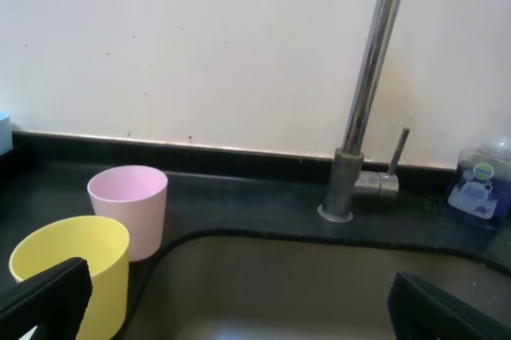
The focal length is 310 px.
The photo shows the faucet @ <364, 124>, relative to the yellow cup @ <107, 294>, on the right.
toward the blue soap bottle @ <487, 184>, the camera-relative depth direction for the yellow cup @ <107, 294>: farther
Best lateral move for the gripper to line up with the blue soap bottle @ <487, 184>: right.
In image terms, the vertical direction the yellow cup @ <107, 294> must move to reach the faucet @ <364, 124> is up.
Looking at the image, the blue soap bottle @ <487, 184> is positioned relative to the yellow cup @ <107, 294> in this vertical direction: up.
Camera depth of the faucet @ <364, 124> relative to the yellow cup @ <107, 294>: farther.
